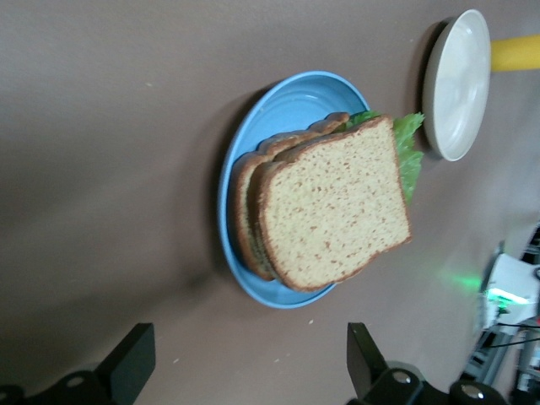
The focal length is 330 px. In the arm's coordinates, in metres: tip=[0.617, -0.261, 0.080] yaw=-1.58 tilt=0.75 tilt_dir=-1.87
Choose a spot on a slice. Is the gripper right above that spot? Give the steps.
Slice: pixel (331, 208)
Where the gripper would land: (175, 272)
Gap right in the image ~ 0.106 m
Gap up in the image ~ 0.034 m
Image right, in the arm's axes = (cos(yaw), sin(yaw)) = (cos(-1.58), sin(-1.58)) = (-0.009, -1.000)
Image up, in the arm's axes = (-sin(yaw), cos(yaw)) = (1.000, -0.009)
Move = gap right * image right + gap up * image up = 0.106 * (-0.009, -1.000) + 0.034 * (1.000, -0.009) = (0.033, -0.106) m
Target = tip + move = (0.617, -0.261) + (0.033, -0.106) = (0.650, -0.367) m
Distance to move = sqrt(0.033**2 + (-0.106)**2) = 0.111 m
Lined up (within 0.02 m)? 0.111 >= 0.02, so no
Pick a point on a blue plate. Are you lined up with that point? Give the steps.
Blue plate: pixel (308, 96)
Where the gripper would land: (175, 272)
Gap right in the image ~ 0.123 m
Gap up in the image ~ 0.117 m
Image right, in the arm's axes = (cos(yaw), sin(yaw)) = (cos(-1.58), sin(-1.58)) = (-0.009, -1.000)
Image up, in the arm's axes = (-sin(yaw), cos(yaw)) = (1.000, -0.009)
Move = gap right * image right + gap up * image up = 0.123 * (-0.009, -1.000) + 0.117 * (1.000, -0.009) = (0.116, -0.124) m
Target = tip + move = (0.617, -0.261) + (0.116, -0.124) = (0.733, -0.385) m
Distance to move = sqrt(0.116**2 + (-0.124)**2) = 0.170 m
Lined up (within 0.02 m)? 0.170 >= 0.02, so no
